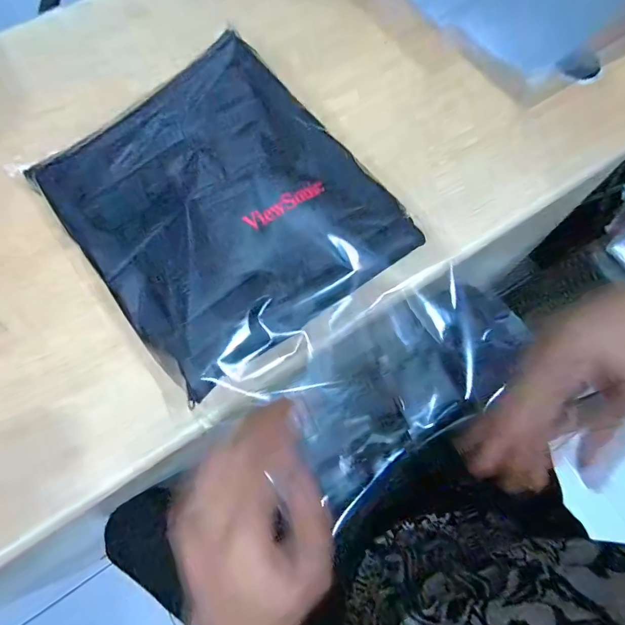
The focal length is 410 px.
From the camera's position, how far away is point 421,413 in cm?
37.3

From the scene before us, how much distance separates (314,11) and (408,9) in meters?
0.171

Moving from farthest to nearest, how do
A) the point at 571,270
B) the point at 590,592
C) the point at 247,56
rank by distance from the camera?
1. the point at 571,270
2. the point at 247,56
3. the point at 590,592

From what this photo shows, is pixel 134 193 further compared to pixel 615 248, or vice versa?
pixel 615 248

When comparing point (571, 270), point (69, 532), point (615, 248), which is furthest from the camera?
point (69, 532)

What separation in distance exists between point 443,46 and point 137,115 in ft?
1.245

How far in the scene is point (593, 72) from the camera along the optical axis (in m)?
0.478

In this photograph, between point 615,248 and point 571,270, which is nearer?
point 615,248

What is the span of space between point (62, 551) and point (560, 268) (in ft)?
4.568

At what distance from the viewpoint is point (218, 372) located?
32.5 cm

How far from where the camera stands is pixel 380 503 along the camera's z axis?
1.465 ft

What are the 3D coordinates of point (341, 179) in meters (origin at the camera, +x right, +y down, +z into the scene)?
(0.027, -0.127, 0.389)

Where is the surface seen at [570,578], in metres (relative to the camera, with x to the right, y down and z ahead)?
(0.165, 0.169, 0.259)

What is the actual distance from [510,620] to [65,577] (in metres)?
1.215

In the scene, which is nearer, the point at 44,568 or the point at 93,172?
the point at 93,172

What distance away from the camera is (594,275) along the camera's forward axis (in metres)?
0.703

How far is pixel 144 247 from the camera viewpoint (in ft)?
1.190

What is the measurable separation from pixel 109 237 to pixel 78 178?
2.96 inches

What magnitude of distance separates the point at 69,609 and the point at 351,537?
99.8cm

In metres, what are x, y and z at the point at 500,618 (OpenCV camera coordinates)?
(0.115, 0.188, 0.249)

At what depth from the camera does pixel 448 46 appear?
50.5 cm

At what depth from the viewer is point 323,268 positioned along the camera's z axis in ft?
1.193

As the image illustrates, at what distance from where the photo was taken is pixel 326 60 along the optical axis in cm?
66.0
